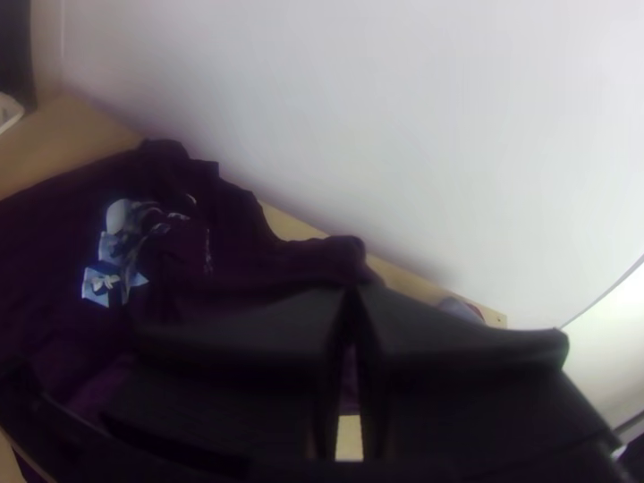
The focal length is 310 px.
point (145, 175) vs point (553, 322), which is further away The farther one is point (553, 322).
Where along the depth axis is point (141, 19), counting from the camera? Looks like 46.7 cm.
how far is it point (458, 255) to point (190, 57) ~69.0 cm
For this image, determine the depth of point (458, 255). Its depth is about 59.6 cm.
